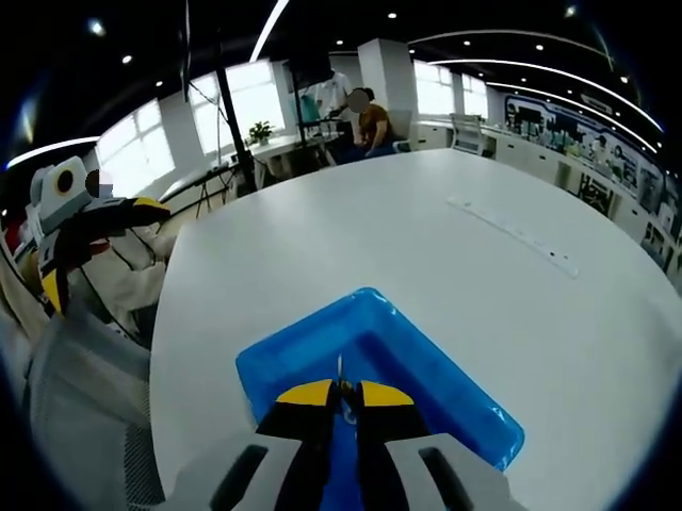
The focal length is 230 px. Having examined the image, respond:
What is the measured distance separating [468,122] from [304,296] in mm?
2818

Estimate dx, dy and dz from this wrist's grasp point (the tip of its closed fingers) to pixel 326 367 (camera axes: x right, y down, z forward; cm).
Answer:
(-1.9, 2.1, 5.8)

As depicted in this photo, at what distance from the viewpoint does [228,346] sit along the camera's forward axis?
213mm

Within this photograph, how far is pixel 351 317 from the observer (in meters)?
0.185

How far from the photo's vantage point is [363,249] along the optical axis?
314 millimetres

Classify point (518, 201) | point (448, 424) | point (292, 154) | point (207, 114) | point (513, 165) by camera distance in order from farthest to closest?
point (207, 114) > point (292, 154) > point (513, 165) > point (518, 201) > point (448, 424)

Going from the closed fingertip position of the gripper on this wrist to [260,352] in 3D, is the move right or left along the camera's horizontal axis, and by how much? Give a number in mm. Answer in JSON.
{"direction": "left", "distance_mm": 65}

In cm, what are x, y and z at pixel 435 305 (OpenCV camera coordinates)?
(9.7, 3.5, 22.3)

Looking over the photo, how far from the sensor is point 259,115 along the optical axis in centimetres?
304.0

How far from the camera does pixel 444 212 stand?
0.376 meters

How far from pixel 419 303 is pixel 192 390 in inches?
10.22

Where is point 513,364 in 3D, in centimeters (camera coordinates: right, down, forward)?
(15.6, 8.5, 15.2)

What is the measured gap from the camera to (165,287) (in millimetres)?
314

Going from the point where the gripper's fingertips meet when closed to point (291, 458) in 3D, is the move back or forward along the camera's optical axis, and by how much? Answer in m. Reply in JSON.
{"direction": "back", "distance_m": 0.082}

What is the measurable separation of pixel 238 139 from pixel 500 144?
2470 mm

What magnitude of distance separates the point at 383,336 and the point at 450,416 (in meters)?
0.089

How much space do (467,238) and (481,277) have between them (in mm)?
87

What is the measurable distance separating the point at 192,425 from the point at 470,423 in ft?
0.775

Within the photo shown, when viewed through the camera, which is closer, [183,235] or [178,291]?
[178,291]

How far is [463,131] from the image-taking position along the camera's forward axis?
2010 mm

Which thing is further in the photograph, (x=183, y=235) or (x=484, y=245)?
(x=183, y=235)

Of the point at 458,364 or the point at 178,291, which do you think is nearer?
the point at 458,364

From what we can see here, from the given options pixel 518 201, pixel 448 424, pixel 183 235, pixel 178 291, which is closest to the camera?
pixel 448 424

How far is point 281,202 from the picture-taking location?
0.510 metres

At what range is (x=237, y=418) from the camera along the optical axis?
15.1 cm

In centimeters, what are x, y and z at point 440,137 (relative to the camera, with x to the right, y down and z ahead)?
(126.5, -176.5, 236.6)

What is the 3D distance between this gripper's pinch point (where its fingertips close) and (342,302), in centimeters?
6.3
